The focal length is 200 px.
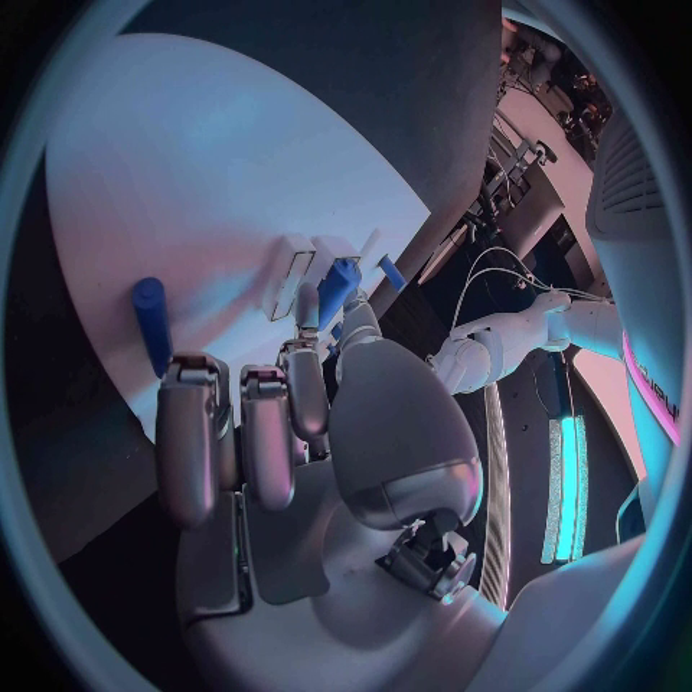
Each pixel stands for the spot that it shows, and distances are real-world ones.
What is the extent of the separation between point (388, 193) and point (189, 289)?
16.4cm

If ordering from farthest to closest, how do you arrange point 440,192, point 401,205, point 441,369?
point 441,369 → point 440,192 → point 401,205

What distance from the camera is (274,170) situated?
71mm

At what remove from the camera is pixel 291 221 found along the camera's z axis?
0.103m

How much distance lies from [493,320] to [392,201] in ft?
1.021

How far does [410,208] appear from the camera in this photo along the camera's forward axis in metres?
0.205

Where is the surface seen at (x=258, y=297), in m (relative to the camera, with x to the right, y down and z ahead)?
(-0.059, -0.027, 0.130)

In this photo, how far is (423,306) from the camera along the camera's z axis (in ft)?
7.728

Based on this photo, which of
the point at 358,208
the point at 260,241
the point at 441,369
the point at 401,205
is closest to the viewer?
the point at 260,241

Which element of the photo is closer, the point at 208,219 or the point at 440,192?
the point at 208,219

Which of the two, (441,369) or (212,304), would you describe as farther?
(441,369)

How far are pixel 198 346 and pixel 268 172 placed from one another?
0.099 m

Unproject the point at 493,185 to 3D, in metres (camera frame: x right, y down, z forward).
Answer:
(0.939, -0.789, 0.810)

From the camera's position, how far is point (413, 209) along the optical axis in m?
0.213

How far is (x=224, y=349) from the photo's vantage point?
138 millimetres

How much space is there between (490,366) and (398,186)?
312 mm

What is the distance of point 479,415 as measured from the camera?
2144mm

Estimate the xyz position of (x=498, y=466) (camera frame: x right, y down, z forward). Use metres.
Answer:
(1.804, 1.114, 1.621)

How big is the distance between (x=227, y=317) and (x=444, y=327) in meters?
2.954

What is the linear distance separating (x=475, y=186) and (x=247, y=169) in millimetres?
567

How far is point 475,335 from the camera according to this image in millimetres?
323

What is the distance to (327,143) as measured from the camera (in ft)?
0.256

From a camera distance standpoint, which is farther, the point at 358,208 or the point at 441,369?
the point at 441,369
